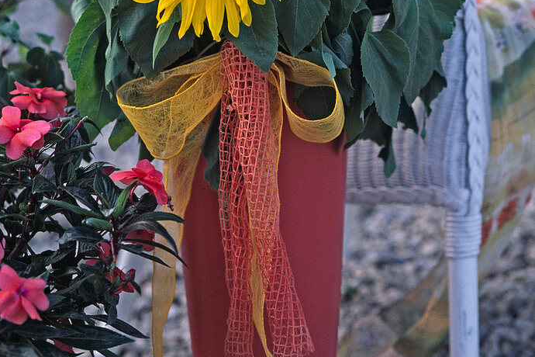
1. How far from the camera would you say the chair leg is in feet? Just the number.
5.3
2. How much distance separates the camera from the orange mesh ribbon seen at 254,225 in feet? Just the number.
4.3
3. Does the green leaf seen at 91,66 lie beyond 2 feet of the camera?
yep
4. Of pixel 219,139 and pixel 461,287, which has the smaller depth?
pixel 219,139
